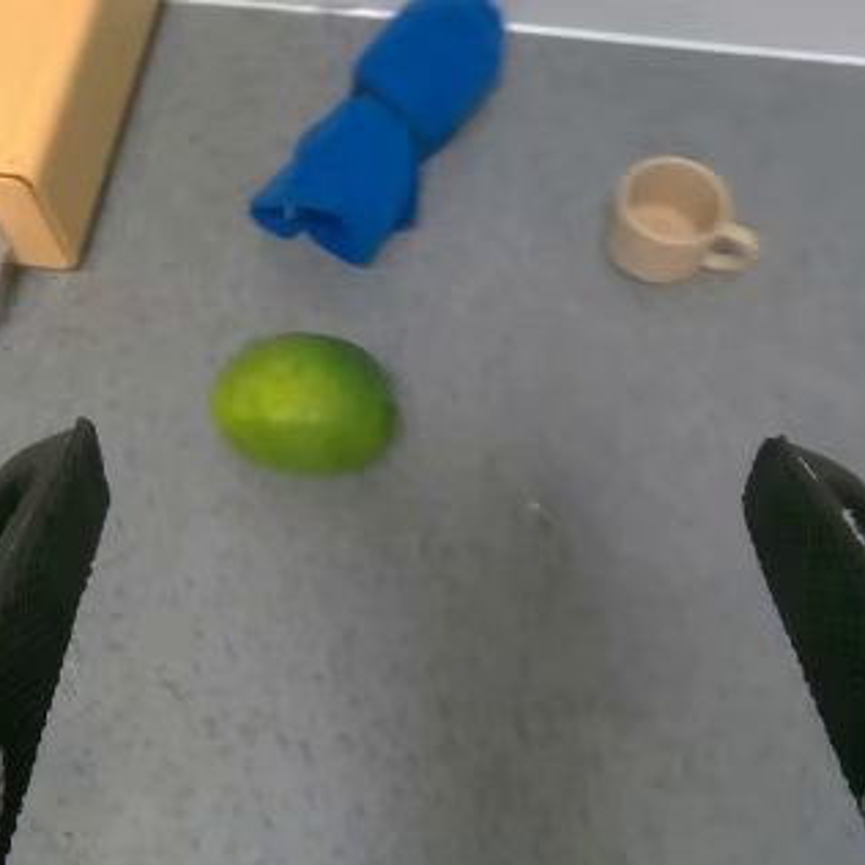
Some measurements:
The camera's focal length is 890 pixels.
> If you swept your gaze across the photo from one side edge to the other, which edge, right or left, should you start from to reach the green fruit at pixel (299,395) as early as possible?
A. left B. right
A. left
> If I flick the green fruit at pixel (299,395) sideways toward whichever left-or-right border of the image is closest, does it go left or right?
A. left B. right
A. left
